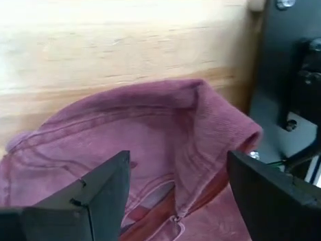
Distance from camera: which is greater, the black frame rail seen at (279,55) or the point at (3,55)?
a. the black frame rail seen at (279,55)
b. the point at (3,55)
a
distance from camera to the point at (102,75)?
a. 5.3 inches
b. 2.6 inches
a
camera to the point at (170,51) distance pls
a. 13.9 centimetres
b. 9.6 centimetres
a
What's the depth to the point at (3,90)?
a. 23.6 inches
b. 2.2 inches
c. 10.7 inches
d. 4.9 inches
d
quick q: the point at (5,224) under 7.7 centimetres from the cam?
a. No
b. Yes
b
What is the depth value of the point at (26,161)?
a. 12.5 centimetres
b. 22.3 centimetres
a
